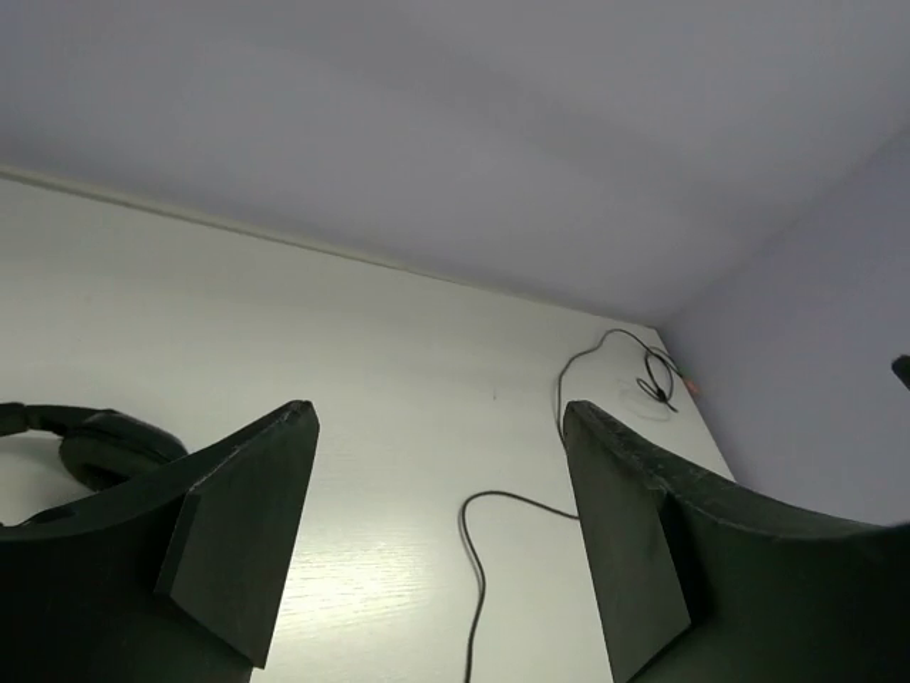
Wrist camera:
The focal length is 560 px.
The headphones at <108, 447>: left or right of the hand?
left

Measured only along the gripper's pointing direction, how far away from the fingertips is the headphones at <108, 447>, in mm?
about 104mm

